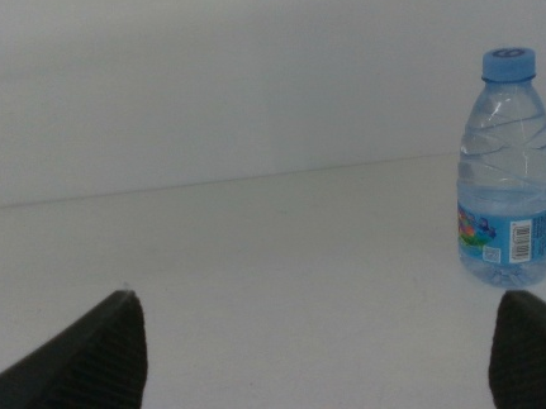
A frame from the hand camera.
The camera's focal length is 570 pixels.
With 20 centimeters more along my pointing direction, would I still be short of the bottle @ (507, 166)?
Yes.
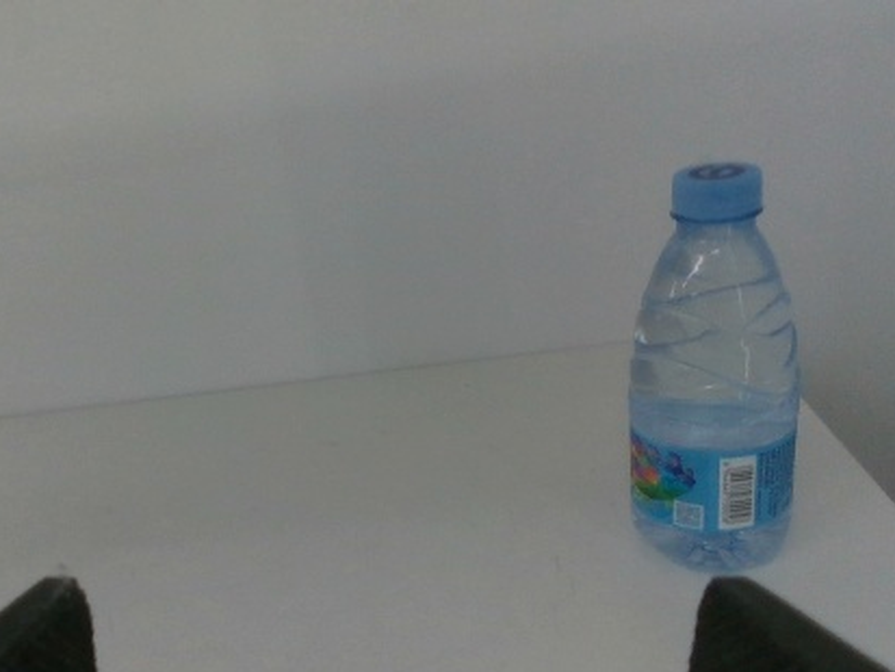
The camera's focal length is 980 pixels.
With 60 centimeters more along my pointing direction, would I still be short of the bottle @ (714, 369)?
No.
